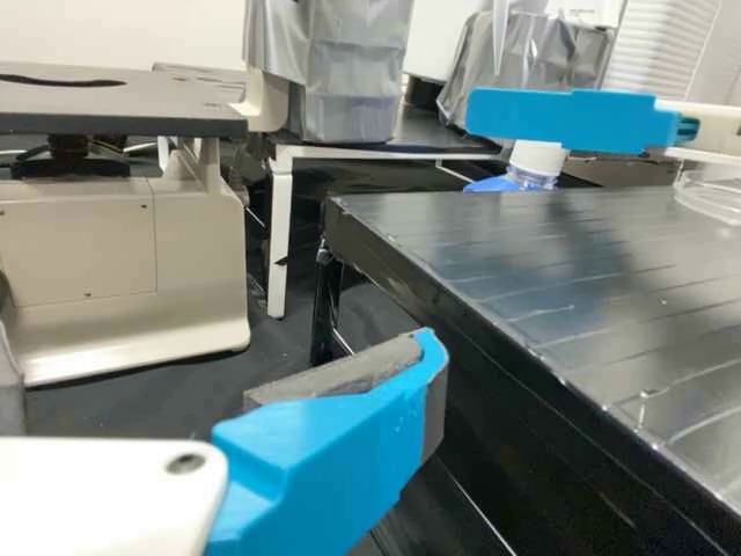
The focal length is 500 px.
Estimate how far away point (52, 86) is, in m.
0.335
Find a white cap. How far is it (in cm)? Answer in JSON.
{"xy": [538, 156], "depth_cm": 36.9}
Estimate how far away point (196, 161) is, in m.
0.377
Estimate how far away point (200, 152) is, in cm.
35.8
